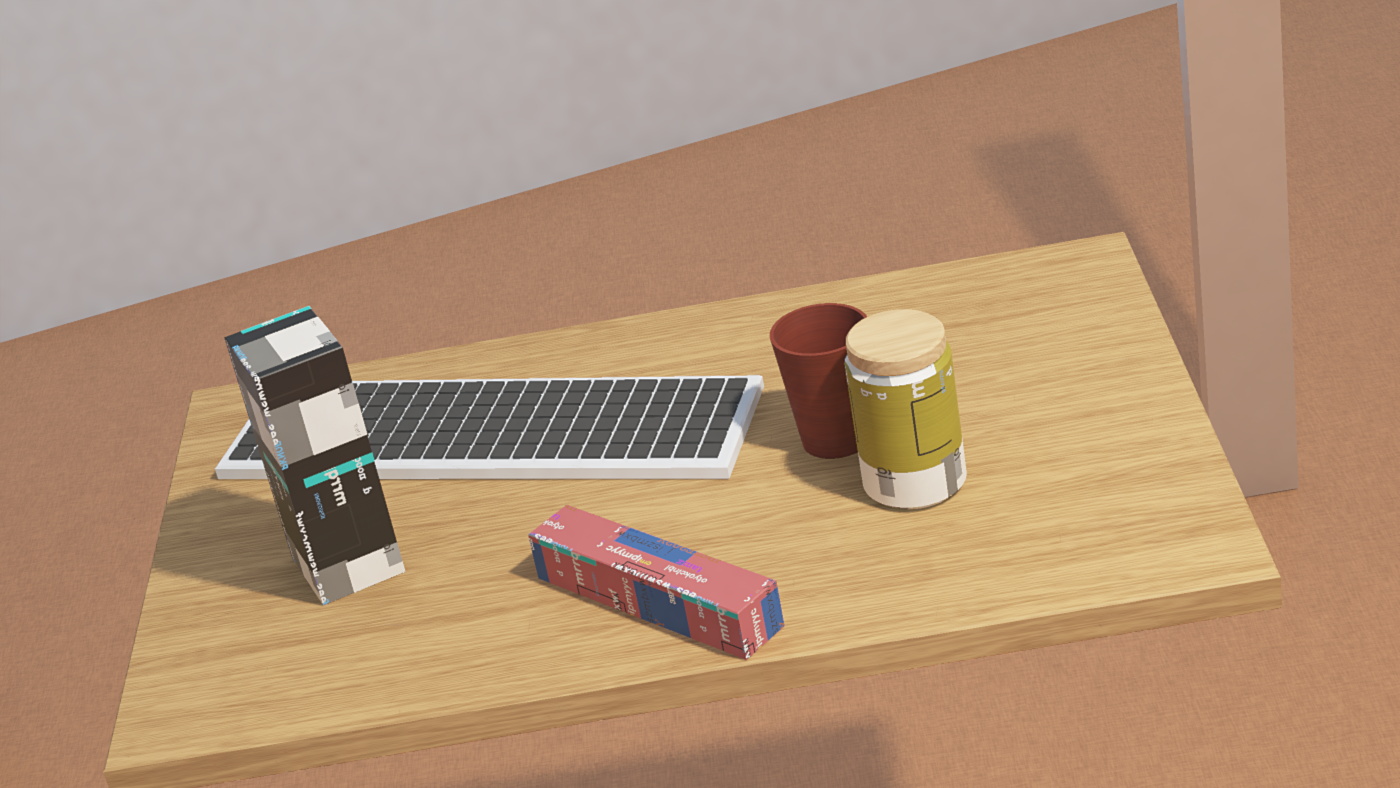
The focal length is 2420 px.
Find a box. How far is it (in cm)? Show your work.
Pixel: (316, 453)
Edge pixels: (275, 318), (359, 590)
Apparent span = √((359 − 275)² + (590 − 318)²) = 285 px
Physical span ≈ 21.5 cm
Distance = focal length × physical span ÷ apparent span = 2420 × 21.5 ÷ 285 = 182.6 cm
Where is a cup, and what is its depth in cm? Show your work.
Pixel: (818, 375)
Edge pixels: (809, 453), (819, 304)
Apparent span = √((819 − 809)² + (453 − 304)²) = 149 px
Physical span ≈ 11.5 cm
Distance = focal length × physical span ÷ apparent span = 2420 × 11.5 ÷ 149 = 186.8 cm
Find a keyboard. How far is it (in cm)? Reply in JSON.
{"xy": [544, 428], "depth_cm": 193.4}
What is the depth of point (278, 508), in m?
1.832
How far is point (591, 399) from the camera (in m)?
1.960
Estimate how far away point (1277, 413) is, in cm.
325.9
